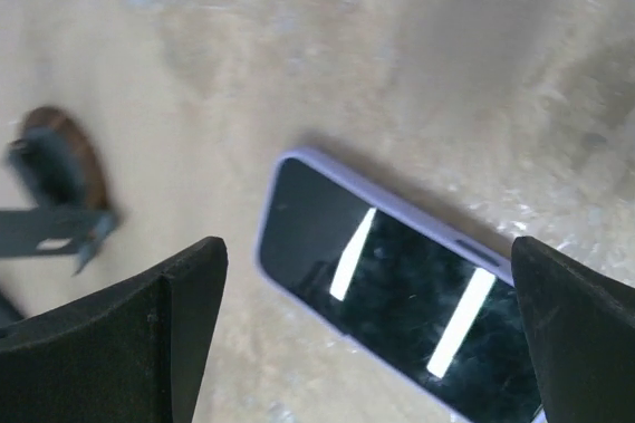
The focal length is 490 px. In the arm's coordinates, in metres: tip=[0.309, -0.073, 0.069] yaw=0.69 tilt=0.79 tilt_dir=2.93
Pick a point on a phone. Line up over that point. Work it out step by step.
Phone: at (401, 296)
Spot straight below the gripper: (444, 199)
Error right in the image ≈ -0.012 m
Error up in the image ≈ -0.042 m
Image right, in the arm's axes = (cos(yaw), sin(yaw)) = (cos(0.69), sin(0.69)) = (0.771, 0.637)
Image up, in the arm's axes = (-sin(yaw), cos(yaw)) = (-0.637, 0.771)
Move = error right × image right + error up × image up = -0.012 × (0.771, 0.637) + (-0.042) × (-0.637, 0.771) = (0.018, -0.040) m
Goal = tip + move = (0.309, -0.073) + (0.018, -0.040) = (0.327, -0.113) m
Length of the move = √(0.018² + (-0.040)²) = 0.044 m
Lined up already (within 0.02 m)? 0.044 ≥ 0.02, so no
